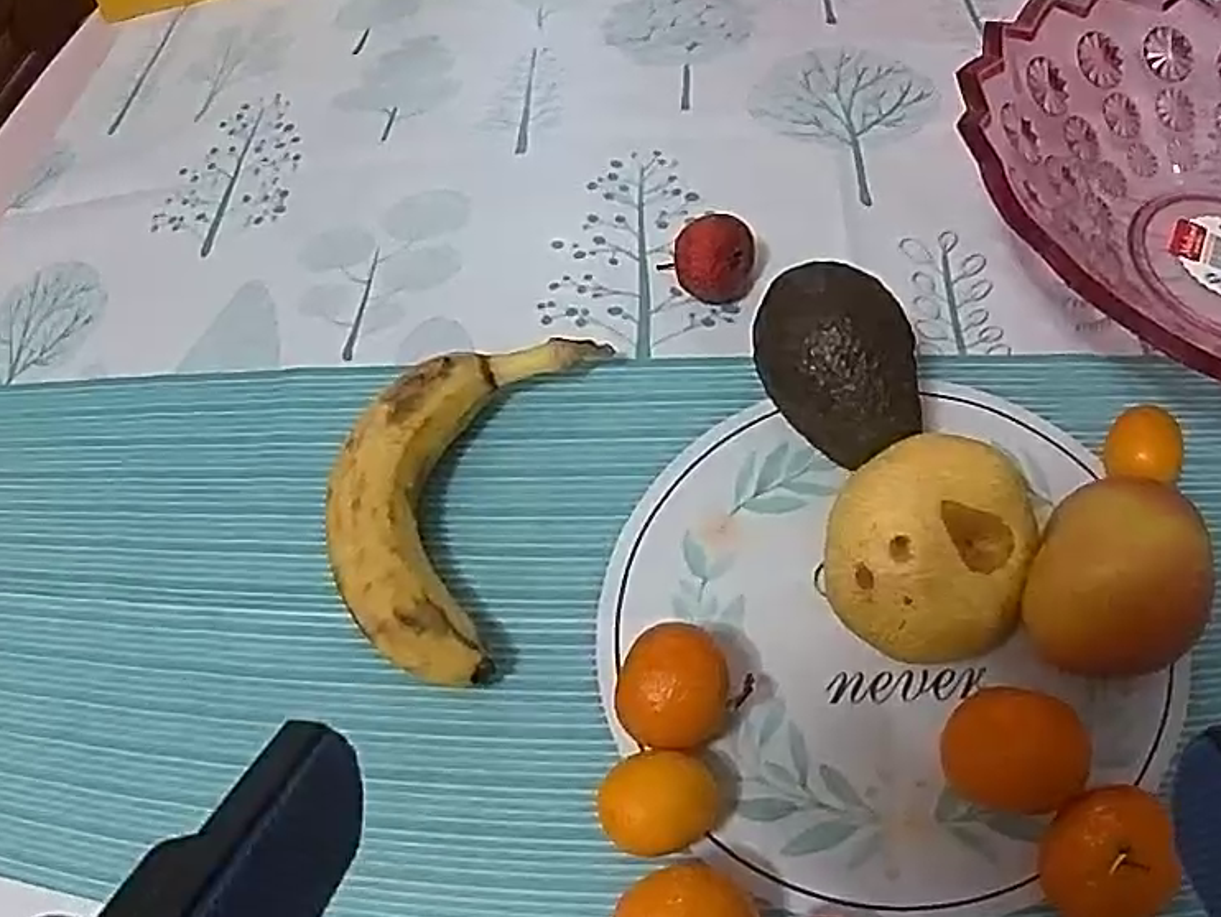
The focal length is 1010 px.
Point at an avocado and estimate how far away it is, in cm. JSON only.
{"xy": [840, 359], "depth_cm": 34.3}
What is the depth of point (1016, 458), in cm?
37.5
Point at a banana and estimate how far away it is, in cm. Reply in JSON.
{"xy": [399, 511], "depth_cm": 33.4}
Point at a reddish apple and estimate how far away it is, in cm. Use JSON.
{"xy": [1121, 573], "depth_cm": 27.9}
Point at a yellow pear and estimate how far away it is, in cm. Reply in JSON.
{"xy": [928, 547], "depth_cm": 29.1}
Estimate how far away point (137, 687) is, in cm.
32.1
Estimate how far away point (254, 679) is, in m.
0.325
